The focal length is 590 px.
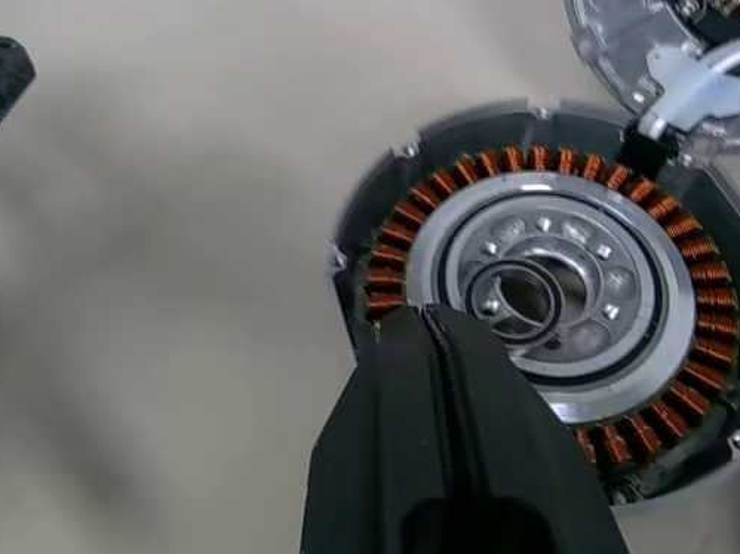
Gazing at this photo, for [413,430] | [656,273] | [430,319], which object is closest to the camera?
[413,430]

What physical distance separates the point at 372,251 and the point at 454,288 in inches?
0.82

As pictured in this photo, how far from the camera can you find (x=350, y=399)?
0.07 m

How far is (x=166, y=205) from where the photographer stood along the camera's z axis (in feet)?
0.56

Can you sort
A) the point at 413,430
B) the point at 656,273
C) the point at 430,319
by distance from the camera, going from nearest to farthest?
the point at 413,430
the point at 430,319
the point at 656,273

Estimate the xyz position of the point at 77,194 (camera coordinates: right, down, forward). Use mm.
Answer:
(-90, -25, 176)

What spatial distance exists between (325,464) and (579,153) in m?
0.11

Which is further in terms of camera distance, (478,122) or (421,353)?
(478,122)

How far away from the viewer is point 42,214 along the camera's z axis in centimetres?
17.4

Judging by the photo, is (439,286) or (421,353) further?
(439,286)

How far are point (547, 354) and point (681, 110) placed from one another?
6.3cm

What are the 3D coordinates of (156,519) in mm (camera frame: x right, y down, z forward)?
(-48, 55, 130)

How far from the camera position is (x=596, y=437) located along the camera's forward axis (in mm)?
112

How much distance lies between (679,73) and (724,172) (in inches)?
0.94

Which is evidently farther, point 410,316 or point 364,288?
point 364,288

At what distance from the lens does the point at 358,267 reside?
13.2 cm

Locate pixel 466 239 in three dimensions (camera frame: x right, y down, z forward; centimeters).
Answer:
(2.2, -0.8, 13.0)

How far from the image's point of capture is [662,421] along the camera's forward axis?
0.11 meters

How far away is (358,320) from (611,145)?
0.246ft

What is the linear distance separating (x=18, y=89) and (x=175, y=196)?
0.06 m

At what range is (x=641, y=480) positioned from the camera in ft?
0.36

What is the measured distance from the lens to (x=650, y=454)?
10.9cm

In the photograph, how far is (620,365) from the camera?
0.378ft
